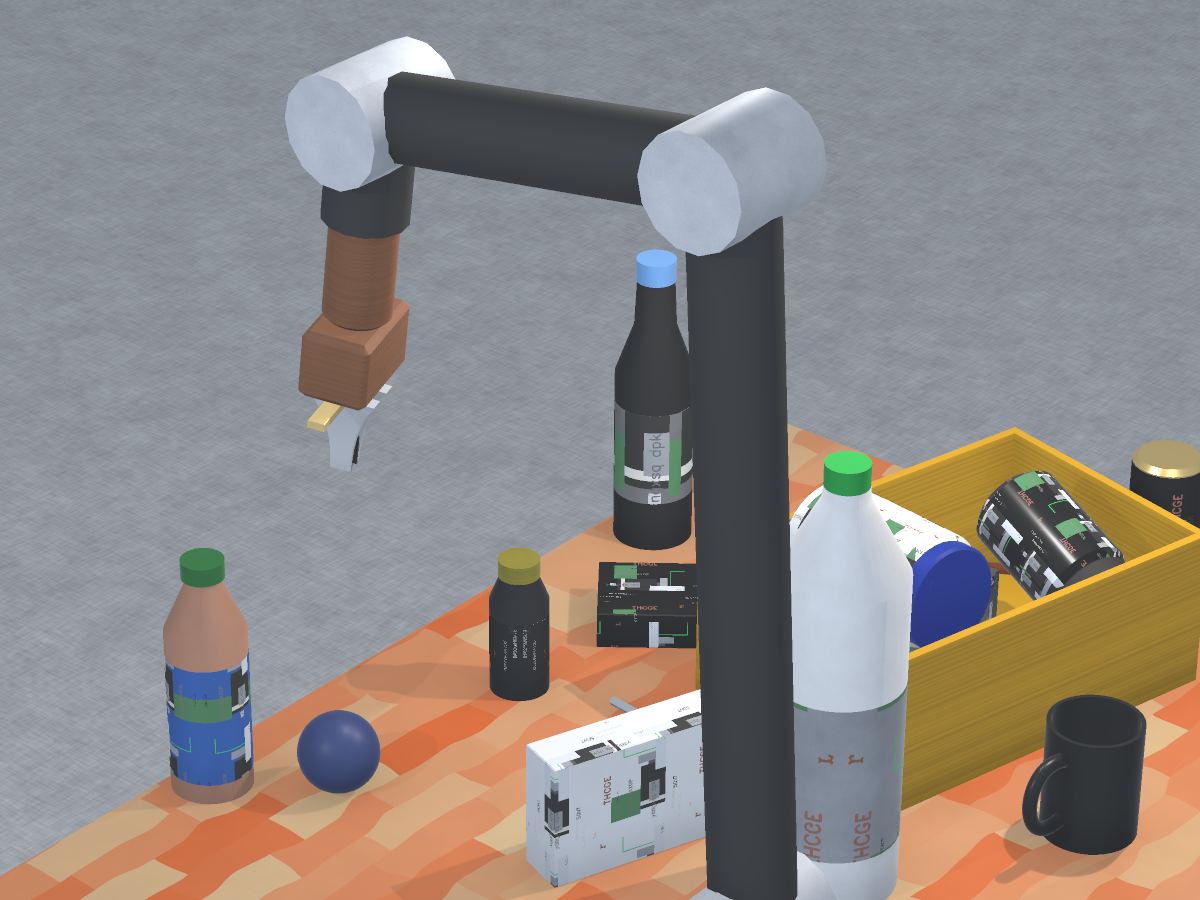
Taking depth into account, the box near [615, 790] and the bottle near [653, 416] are 0.43 m apart.
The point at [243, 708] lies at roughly 2.59 m from the camera.
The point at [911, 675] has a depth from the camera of 2.56 m.
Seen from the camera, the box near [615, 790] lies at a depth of 2.52 m.
